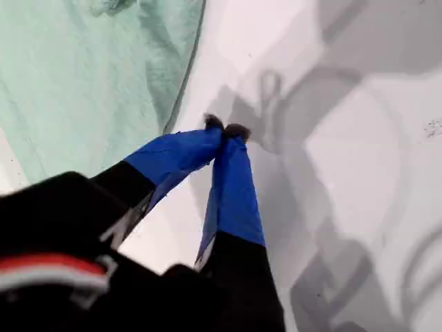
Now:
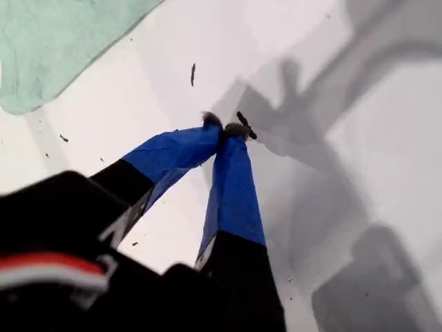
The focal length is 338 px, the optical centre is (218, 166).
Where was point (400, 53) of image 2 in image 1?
[309, 85]
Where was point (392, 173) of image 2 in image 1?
[320, 181]
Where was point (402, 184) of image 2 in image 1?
[329, 189]
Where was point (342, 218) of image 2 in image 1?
[289, 225]
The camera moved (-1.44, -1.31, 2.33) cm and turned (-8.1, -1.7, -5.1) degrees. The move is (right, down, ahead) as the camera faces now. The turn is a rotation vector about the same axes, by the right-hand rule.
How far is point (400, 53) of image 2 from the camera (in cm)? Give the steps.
Same point in image 1: (309, 85)
Lens distortion: small
With the camera's turn undone = (309, 85) rotated by (8.1, 1.7, 5.1) degrees = (334, 41)
Disparity in x = 334 - 400 = -66 px
Pixels from centre = 334 - 218 = 116 px
Depth = (focal length · move right - pixels from centre · move ahead) / disparity = (338 · (-1.44) - 116 · 2.33) / (-66) = (-486.72 - 270.28) / (-66) = -757 / (-66) = 11.5 cm
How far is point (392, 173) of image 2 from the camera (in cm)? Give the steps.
Same point in image 1: (320, 181)
Lens distortion: small
With the camera's turn undone = (320, 181) rotated by (8.1, 1.7, 5.1) degrees = (332, 143)
Disparity in x = 332 - 392 = -60 px
Pixels from centre = 332 - 218 = 114 px
Depth = (focal length · move right - pixels from centre · move ahead) / disparity = (338 · (-1.44) - 114 · 2.33) / (-60) = (-486.72 - 265.62) / (-60) = -752.34 / (-60) = 12.5 cm
